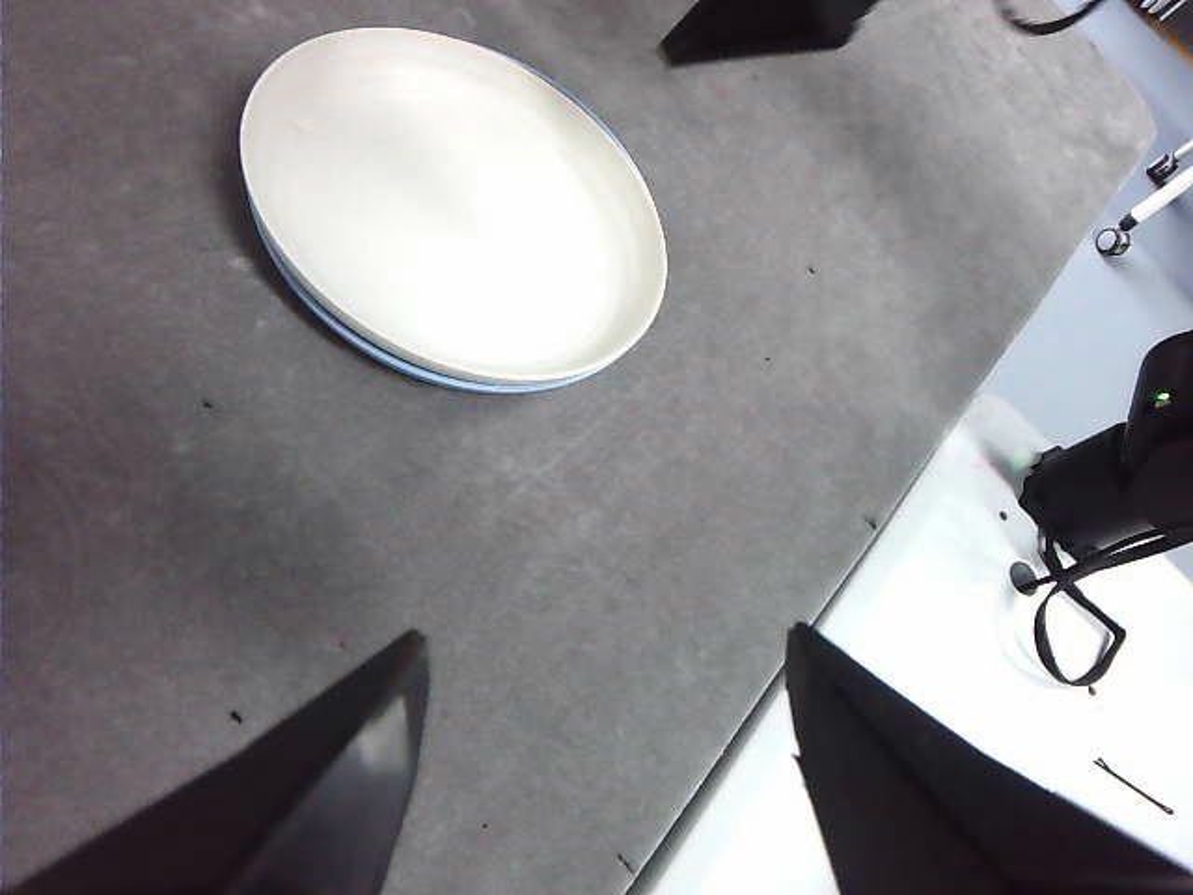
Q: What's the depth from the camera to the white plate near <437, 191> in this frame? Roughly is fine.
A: It's 17 in away.
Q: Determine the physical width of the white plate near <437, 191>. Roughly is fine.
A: Around 8 in across.
